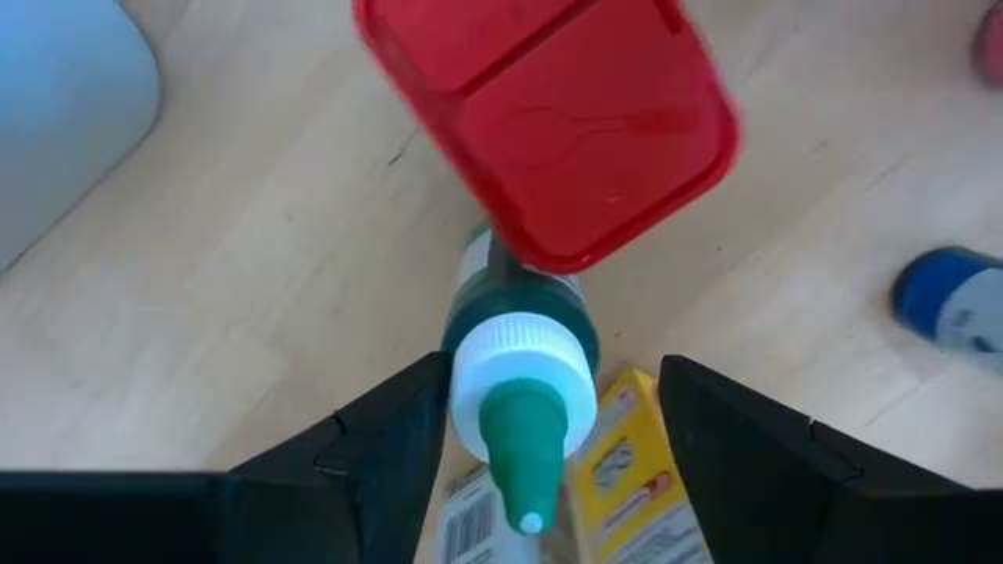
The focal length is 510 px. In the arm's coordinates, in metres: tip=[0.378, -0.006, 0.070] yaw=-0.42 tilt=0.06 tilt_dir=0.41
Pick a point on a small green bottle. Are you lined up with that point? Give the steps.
Small green bottle: at (517, 332)
Spot straight below the gripper: (553, 375)
Gap right in the image ≈ -0.008 m
Gap up in the image ≈ 0.016 m
Image right, in the arm's axes = (cos(yaw), sin(yaw)) = (cos(-0.42), sin(-0.42)) = (0.913, -0.408)
Image up, in the arm's axes = (-sin(yaw), cos(yaw)) = (0.408, 0.913)
Move = gap right * image right + gap up * image up = -0.008 * (0.913, -0.408) + 0.016 * (0.408, 0.913) = (-0.001, 0.018) m
Goal = tip + move = (0.378, -0.006) + (-0.001, 0.018) = (0.377, 0.012) m
Distance to move = sqrt((-0.001)^2 + 0.018^2) = 0.018 m
Lined up (within 0.02 m)? 0.018 < 0.02, so yes
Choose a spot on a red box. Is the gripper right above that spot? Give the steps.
Red box: at (549, 126)
Spot straight below the gripper: (553, 375)
Gap right in the image ≈ -0.002 m
Gap up in the image ≈ 0.052 m
Image right, in the arm's axes = (cos(yaw), sin(yaw)) = (cos(-0.42), sin(-0.42)) = (0.913, -0.408)
Image up, in the arm's axes = (-sin(yaw), cos(yaw)) = (0.408, 0.913)
Move = gap right * image right + gap up * image up = -0.002 * (0.913, -0.408) + 0.052 * (0.408, 0.913) = (0.019, 0.048) m
Goal = tip + move = (0.378, -0.006) + (0.019, 0.048) = (0.397, 0.042) m
Distance to move = sqrt(0.019^2 + 0.048^2) = 0.052 m
Lined up (within 0.02 m)? 0.052 >= 0.02, so no
